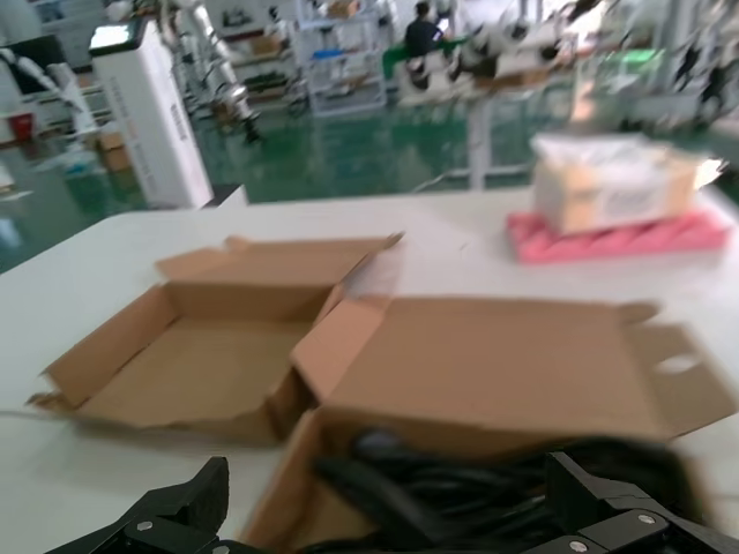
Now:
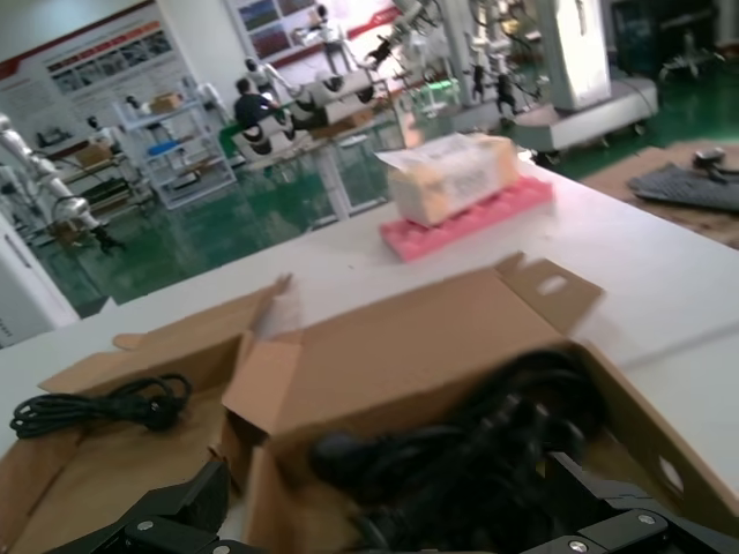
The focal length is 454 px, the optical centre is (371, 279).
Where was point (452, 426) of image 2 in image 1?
[500, 477]
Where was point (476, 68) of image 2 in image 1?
[691, 49]
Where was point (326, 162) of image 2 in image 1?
[478, 115]
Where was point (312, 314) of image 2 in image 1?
[407, 284]
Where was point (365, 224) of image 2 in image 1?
[494, 205]
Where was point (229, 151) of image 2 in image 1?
[388, 73]
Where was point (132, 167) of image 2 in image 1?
[295, 66]
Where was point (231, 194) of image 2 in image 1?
[377, 118]
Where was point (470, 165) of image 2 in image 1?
[634, 183]
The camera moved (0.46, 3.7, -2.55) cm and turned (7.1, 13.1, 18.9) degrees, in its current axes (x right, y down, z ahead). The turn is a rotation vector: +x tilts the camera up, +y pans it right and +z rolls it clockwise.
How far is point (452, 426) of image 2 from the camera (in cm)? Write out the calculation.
In image 1: (500, 477)
Lens distortion: small
With the camera's turn undone = (500, 477) rotated by (-7.1, -13.1, -18.9) degrees = (464, 497)
Parallax in y = 497 - 426 = 71 px
Pixels from centre = 497 - 279 = 218 px
Depth = (focal length * move down - pixels from centre * move ahead) / parallax = (454 * 3.7 - 218 * (-2.55)) / 71 = (1679.8 - (-555.9)) / 71 = 2235.7 / 71 = 31.5 cm
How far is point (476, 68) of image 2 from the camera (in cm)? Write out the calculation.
In image 1: (691, 49)
Lens distortion: small
With the camera's turn undone = (691, 49) rotated by (-7.1, -13.1, -18.9) degrees = (478, 73)
Parallax in y = 73 - 68 = 5 px, too small to triangulate
Estimated depth: about 246.4 cm
